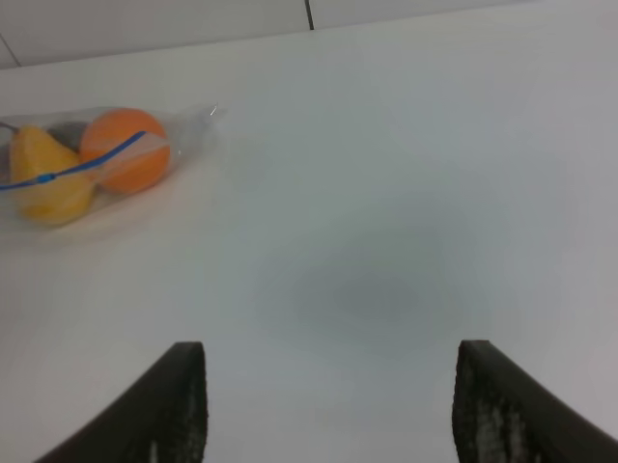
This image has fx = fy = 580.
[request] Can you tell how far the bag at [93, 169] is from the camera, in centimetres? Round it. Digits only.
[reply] 50
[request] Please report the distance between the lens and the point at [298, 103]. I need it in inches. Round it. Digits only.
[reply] 24
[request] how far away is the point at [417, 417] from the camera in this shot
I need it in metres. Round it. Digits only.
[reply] 0.36
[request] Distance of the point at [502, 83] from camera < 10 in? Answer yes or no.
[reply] No
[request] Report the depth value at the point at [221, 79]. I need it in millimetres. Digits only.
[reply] 666
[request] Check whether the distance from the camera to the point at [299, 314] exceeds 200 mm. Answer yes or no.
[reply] Yes
